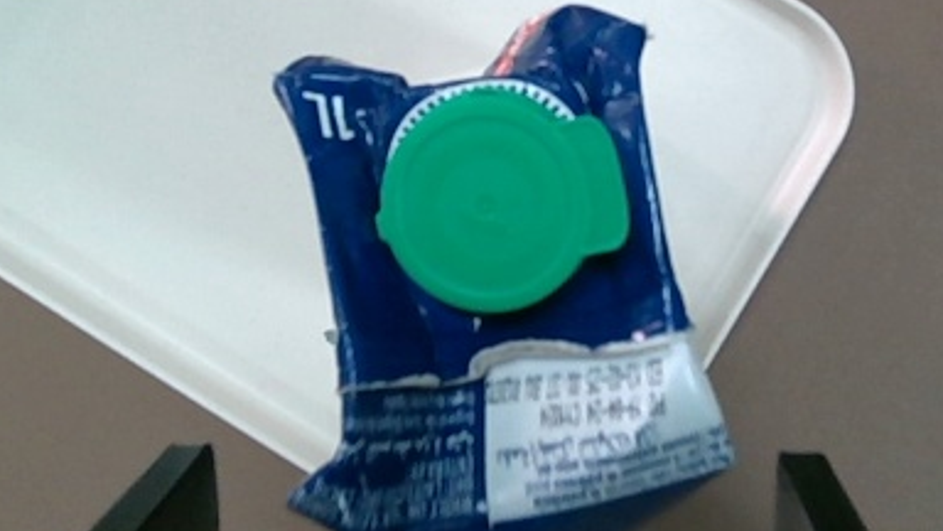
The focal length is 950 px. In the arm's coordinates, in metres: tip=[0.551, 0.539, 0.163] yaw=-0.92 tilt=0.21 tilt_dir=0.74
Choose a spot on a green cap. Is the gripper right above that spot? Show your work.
Green cap: pixel (502, 195)
Going straight down, the gripper lands at: (505, 475)
Gap right in the picture ≈ 0.003 m
Gap up in the picture ≈ 0.048 m
Picture right, in the arm's axes = (cos(yaw), sin(yaw)) = (cos(-0.92), sin(-0.92)) = (0.606, -0.796)
Picture up, in the arm's axes = (-sin(yaw), cos(yaw)) = (0.796, 0.606)
Move = gap right × picture right + gap up × picture up = 0.003 × (0.606, -0.796) + 0.048 × (0.796, 0.606) = (0.040, 0.027) m
New position = tip + move = (0.551, 0.539) + (0.040, 0.027) = (0.591, 0.566) m
Distance to move = √(0.040² + 0.027²) = 0.048 m
Lined up (within 0.02 m)? 0.048 ≥ 0.02, so no
